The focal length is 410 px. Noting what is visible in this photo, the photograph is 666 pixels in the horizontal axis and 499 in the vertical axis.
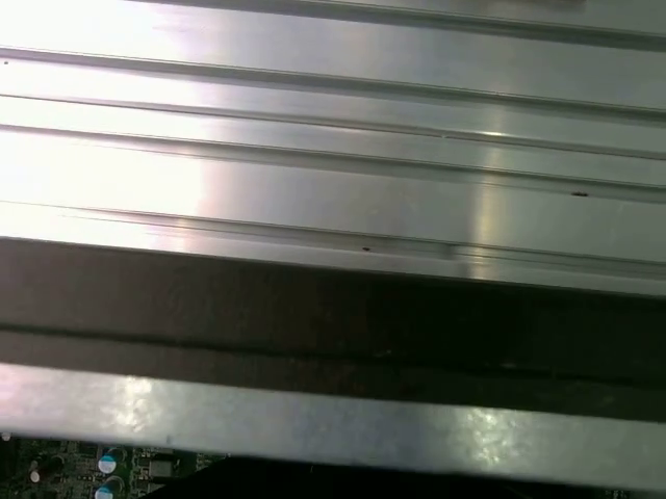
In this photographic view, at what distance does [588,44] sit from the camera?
21.0 cm

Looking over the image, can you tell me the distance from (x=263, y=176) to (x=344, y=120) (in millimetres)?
51

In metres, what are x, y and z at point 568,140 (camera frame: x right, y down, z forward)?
(0.122, -0.058, 0.210)

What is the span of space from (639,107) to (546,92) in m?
0.05

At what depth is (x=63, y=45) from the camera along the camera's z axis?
21.0 centimetres

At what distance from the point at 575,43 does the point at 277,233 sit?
18.2cm

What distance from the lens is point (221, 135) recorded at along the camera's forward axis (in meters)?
0.21

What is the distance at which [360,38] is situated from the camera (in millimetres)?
211

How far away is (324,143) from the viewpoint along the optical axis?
21.4 centimetres

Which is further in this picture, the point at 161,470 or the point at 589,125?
the point at 589,125

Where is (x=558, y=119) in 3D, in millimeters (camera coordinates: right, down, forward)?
(117, -70, 211)

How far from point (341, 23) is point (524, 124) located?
10.8 cm

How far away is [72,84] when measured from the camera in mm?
213

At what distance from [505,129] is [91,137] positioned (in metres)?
0.22

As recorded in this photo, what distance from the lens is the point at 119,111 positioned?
215 millimetres

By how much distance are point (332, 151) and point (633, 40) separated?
164mm

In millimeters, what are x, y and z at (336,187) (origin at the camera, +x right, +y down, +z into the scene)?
(3, -34, 212)

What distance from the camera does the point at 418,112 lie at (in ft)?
0.70

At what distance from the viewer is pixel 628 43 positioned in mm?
210

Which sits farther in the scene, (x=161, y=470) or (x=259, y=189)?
(x=259, y=189)
